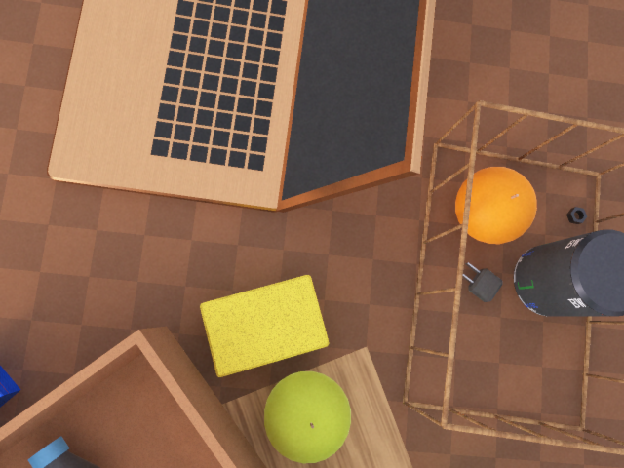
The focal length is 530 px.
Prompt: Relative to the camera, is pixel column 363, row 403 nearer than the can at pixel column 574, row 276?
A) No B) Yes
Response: A

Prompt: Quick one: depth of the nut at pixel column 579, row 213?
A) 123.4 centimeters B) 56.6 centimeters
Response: B

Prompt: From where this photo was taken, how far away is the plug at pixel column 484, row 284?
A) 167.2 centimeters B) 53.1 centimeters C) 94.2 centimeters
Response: B

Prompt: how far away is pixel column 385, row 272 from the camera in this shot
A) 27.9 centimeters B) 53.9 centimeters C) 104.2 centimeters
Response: B

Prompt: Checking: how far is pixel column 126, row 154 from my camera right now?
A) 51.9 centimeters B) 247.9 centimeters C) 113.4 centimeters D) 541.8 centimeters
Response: A

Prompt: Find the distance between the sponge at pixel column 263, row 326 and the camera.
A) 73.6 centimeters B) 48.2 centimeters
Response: B

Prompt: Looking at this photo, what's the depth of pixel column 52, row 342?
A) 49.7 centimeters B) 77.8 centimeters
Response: A

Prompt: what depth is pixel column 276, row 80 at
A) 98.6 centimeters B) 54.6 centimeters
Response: B

